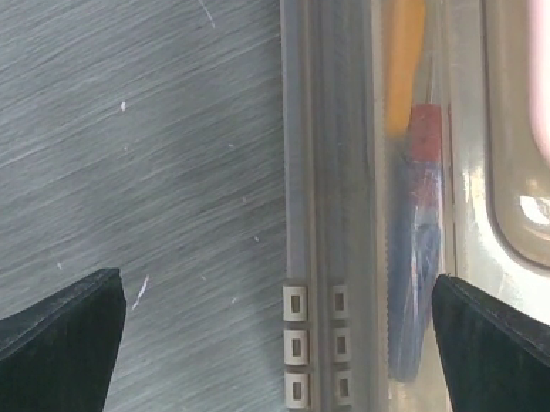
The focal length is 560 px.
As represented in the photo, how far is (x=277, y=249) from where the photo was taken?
14.31 inches

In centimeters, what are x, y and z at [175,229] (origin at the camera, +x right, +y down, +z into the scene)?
(-6.5, 1.5, 36.5)

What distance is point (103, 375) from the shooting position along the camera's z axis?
13.3 cm

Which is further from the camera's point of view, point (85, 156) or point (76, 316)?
point (85, 156)

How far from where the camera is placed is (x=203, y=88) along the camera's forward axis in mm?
369

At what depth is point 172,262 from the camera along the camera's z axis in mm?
364

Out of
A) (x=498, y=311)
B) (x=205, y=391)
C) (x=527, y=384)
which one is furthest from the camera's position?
(x=205, y=391)

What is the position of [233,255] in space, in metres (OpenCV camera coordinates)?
(-0.027, 0.032, 0.363)

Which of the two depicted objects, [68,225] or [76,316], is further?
[68,225]

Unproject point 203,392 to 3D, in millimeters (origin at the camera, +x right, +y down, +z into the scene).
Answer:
(-46, 121, 359)

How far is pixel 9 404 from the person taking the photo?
87mm

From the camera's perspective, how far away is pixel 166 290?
0.363 metres

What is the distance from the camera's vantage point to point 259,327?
361mm

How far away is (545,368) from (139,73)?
33.3cm

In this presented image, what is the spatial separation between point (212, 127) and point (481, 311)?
27.7cm

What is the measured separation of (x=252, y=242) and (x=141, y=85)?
0.126 meters

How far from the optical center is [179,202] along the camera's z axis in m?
0.366

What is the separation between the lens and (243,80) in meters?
0.369

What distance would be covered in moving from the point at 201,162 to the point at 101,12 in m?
0.120

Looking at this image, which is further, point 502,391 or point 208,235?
point 208,235

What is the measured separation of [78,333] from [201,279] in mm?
248

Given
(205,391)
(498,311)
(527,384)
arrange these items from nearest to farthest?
(527,384) < (498,311) < (205,391)
